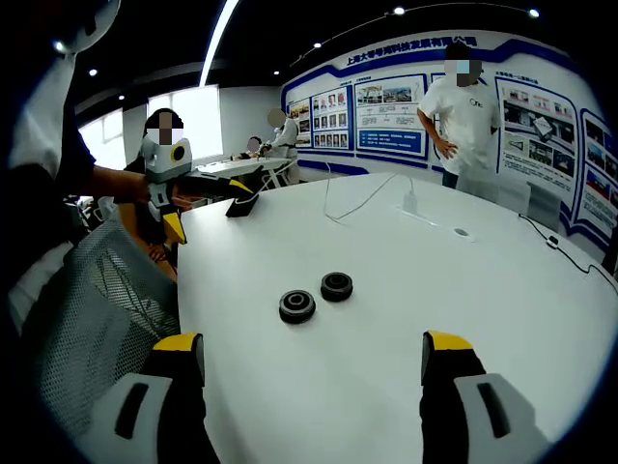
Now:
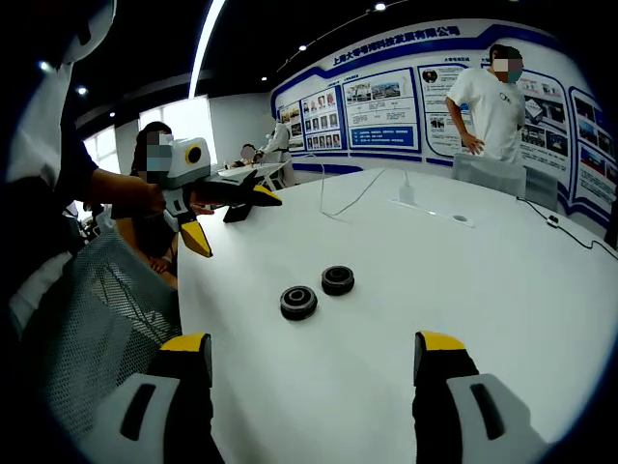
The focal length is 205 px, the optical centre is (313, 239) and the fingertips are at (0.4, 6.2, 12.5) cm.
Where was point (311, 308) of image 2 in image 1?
[310, 313]
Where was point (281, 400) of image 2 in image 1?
[275, 402]
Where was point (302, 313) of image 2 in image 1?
[300, 317]
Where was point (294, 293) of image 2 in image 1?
[293, 297]
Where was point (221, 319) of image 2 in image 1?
[219, 318]
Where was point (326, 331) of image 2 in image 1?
[323, 336]
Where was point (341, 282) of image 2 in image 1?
[340, 290]
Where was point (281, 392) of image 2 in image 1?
[275, 395]
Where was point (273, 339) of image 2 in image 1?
[271, 342]
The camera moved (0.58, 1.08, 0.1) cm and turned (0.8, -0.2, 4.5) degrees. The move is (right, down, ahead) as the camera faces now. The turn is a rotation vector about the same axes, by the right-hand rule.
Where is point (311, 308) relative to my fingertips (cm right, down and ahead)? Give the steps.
In image 1: (310, 313)
Lens distortion: small
Without the rotation = (310, 313) rotated by (-0.8, 0.2, -4.5) degrees = (317, 316)
Shift in y = 316 − 308 = 8 px, too small to triangulate
Depth by eye ≈ 22.1 cm
Right of the camera ≈ -0.1 cm
Down from the camera ≈ 7.7 cm
From the fingertips = (right, down, depth) − fingertips = (-0.1, 7.7, 22.1) − (0.4, 6.2, 12.5) = (-0.5, 1.5, 9.6) cm
Between the fingers? no
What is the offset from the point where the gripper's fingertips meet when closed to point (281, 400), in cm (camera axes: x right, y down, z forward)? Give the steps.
In image 1: (275, 402)
Lens distortion: too large to triangulate
Depth by eye ≈ 13.4 cm
Right of the camera ≈ -2.7 cm
Down from the camera ≈ 13.7 cm
From the fingertips = (right, down, depth) − fingertips = (-2.7, 13.7, 13.4) − (0.4, 6.2, 12.5) = (-3.1, 7.5, 0.9) cm
Between the fingers? no
